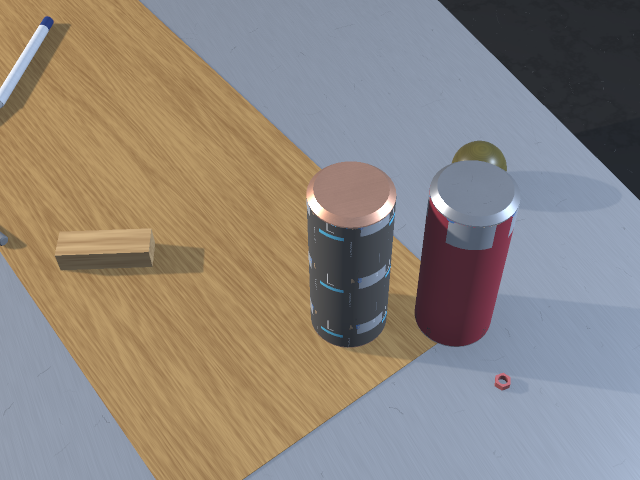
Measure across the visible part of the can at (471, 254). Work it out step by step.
Real size ~ 5.1 cm
Endpoints: (423, 243), (504, 263)
Size in the image = sqrt((504 - 423)**2 + (263 - 243)**2) = 83 px
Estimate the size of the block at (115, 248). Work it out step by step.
Real size ~ 7.1 cm
Endpoints: (55, 251), (154, 247)
Size in the image = sqrt((154 - 55)**2 + (251 - 247)**2) = 99 px
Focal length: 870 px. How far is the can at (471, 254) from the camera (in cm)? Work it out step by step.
Depth = focal length * real size / size in the image = 870 * 5.1 / 83 = 53.5 cm
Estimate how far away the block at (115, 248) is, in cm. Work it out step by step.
Depth = focal length * real size / size in the image = 870 * 7.1 / 99 = 62.4 cm
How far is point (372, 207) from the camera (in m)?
0.497
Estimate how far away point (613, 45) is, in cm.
213.6
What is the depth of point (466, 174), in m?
0.513
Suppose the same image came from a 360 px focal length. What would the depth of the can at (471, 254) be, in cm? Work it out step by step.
Depth = focal length * real size / size in the image = 360 * 5.1 / 83 = 22.1 cm
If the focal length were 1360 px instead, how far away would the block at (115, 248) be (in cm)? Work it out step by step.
Depth = focal length * real size / size in the image = 1360 * 7.1 / 99 = 97.5 cm
